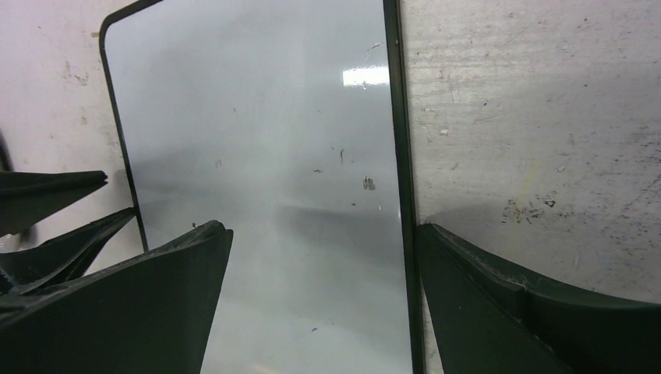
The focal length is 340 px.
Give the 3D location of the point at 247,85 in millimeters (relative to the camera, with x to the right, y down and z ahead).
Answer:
(-44, -55, 183)

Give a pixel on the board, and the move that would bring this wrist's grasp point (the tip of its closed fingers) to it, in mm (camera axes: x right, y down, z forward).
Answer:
[257, 116], offset (-35, -56, 35)

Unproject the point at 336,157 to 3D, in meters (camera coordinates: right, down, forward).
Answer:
(0.004, -0.014, 0.166)

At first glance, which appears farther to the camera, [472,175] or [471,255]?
[472,175]

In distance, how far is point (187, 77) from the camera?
0.20 metres

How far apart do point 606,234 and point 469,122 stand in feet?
0.20

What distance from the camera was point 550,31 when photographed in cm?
11.5

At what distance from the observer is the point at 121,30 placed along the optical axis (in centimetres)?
22.6

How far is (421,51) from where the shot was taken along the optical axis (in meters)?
0.14

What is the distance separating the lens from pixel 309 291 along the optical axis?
19.1cm

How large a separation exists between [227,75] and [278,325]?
0.15m

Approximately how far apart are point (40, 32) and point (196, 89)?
19.0 cm

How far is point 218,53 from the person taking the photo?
18.9 cm

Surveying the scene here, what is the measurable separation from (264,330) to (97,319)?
16.5 cm

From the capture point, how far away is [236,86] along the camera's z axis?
188 mm

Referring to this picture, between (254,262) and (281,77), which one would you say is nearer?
(281,77)

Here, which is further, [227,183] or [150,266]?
[227,183]

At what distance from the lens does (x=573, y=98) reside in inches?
4.55
